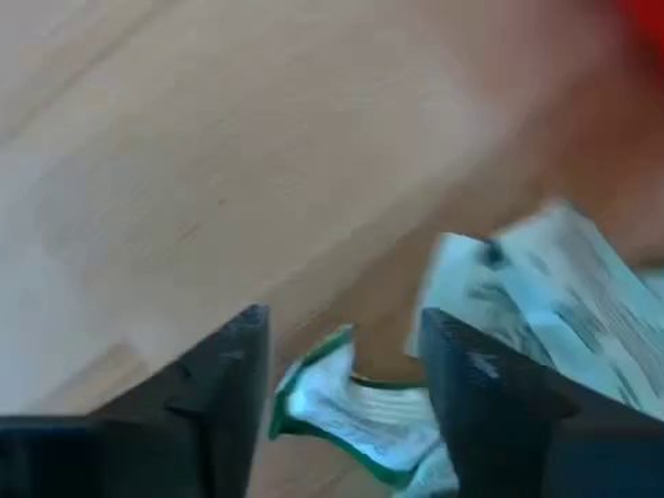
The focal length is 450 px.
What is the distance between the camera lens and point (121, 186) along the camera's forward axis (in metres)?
0.106

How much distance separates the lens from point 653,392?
106 mm

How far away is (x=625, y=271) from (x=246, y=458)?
0.327 feet

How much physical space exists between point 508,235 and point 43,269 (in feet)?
0.376

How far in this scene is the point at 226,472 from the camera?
0.230 ft

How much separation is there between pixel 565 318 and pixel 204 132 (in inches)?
3.82

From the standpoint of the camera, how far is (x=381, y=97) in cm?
11.2

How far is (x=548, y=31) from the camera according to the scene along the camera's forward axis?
4.53 inches

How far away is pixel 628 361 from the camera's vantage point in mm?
107

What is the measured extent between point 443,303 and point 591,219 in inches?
1.92

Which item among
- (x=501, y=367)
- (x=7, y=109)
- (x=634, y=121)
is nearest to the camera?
(x=501, y=367)

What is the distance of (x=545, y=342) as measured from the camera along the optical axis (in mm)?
110

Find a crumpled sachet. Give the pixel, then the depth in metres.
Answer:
[340, 414], 0.114 metres

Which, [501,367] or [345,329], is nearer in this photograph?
[501,367]

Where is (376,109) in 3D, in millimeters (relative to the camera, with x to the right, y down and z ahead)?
(11, -34, 112)

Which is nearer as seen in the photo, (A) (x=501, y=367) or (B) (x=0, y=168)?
(A) (x=501, y=367)

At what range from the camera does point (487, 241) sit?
112 mm

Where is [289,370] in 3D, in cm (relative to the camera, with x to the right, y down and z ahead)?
(-1.1, 3.2, 11.9)
